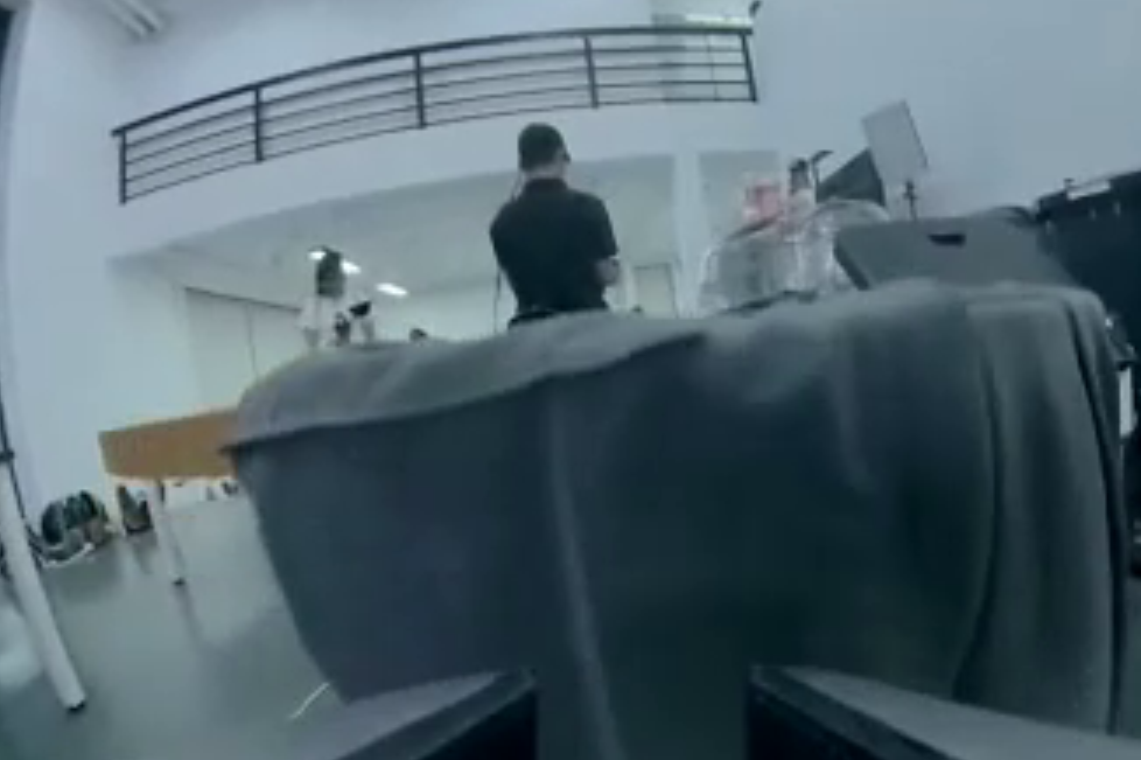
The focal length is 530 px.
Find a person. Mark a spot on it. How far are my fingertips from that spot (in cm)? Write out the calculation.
Where the fingertips would meet: at (676, 653), depth ≈ 11.0 cm
Person: at (547, 243), depth ≈ 178.3 cm
Ahead = object depth − fingertip depth = 178.3 − 11.0 = 167.3 cm
Right of the fingertips ≈ -33.0 cm
Down from the fingertips ≈ -63.2 cm
Total distance = √(ahead² + right² + down²) = √(167.3² + (-33.0)² + (-63.2)²) = 181.9 cm
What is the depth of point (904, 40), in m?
2.512
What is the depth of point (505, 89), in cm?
412.2
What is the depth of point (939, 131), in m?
2.471
